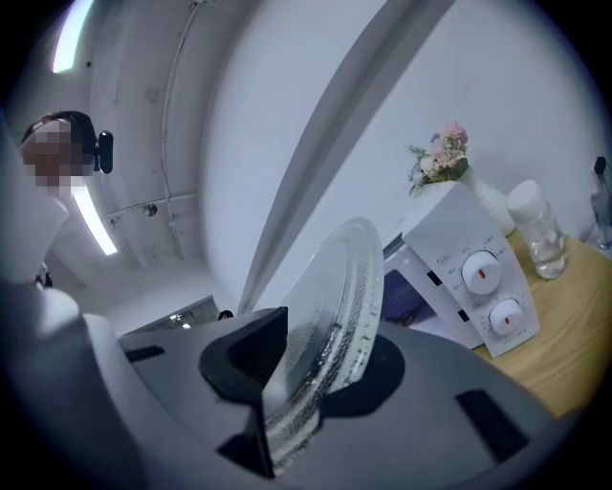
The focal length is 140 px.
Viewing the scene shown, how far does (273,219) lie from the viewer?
0.87 meters

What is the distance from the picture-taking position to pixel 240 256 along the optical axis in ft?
4.14

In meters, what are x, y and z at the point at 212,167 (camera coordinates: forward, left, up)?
(1.211, 0.921, 0.731)

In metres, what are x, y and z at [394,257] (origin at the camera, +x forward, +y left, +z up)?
(0.171, -0.117, -0.023)

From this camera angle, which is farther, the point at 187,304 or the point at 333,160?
the point at 187,304

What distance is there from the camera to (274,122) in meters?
0.59

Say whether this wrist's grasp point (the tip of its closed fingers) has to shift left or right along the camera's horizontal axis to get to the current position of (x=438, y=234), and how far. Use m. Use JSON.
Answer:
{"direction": "right", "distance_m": 0.132}

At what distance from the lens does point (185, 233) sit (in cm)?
215.4

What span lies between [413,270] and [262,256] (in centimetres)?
113.2

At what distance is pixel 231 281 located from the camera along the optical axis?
172.6 centimetres

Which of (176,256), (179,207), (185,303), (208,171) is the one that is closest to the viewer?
(208,171)

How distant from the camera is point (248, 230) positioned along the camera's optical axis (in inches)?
40.57

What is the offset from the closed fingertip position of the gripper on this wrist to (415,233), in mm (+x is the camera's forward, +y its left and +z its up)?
(14, -115, 59)

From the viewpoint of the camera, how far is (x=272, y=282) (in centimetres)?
133.6

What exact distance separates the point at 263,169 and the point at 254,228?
1.291ft

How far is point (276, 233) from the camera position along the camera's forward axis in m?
1.03

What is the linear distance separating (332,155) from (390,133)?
28.0 centimetres

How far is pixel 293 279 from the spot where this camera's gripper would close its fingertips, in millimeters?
1037

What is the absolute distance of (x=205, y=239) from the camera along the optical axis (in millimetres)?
2135

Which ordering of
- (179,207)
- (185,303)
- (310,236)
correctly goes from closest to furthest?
(310,236), (179,207), (185,303)

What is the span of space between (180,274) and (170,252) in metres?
0.48

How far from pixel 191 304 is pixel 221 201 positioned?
223.1cm

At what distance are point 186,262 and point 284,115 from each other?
3272 mm

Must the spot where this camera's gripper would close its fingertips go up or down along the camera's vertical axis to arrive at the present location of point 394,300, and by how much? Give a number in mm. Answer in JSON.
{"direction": "down", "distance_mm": 149}

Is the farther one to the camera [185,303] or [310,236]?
[185,303]

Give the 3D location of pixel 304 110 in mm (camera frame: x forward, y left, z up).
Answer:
(475, 2, 532)

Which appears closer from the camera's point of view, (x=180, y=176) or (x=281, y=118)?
(x=281, y=118)
